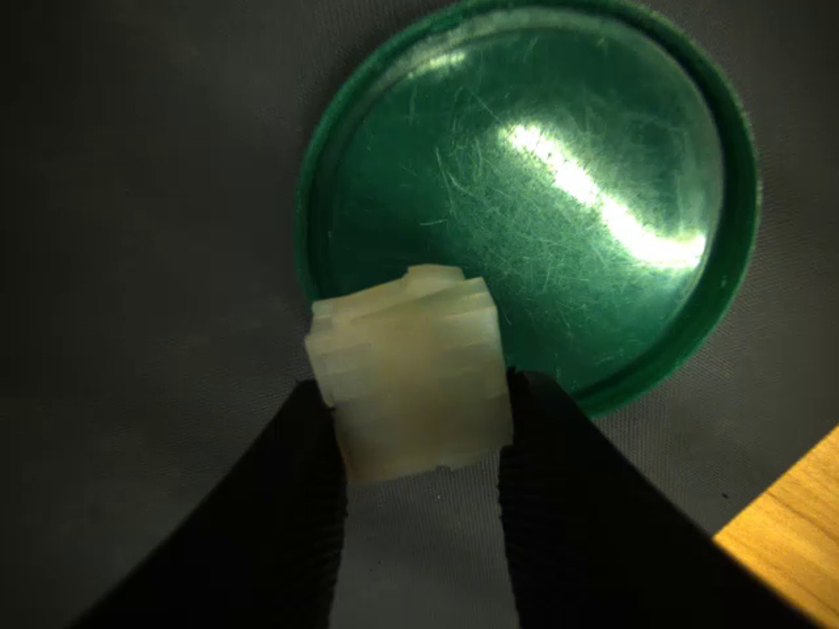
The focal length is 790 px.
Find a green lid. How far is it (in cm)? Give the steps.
Location: (555, 150)
Edges: (337, 96), (745, 264)
Size in pixels = sqrt((745 - 337)^2 + (264 - 96)^2) = 441 px
Physical size: about 8.4 cm
Distance from the camera = focal length * physical size / size in pixels = 790 * 8.4 / 441 = 15.0 cm
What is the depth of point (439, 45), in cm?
14.3
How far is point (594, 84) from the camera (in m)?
0.146
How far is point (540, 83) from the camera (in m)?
0.145
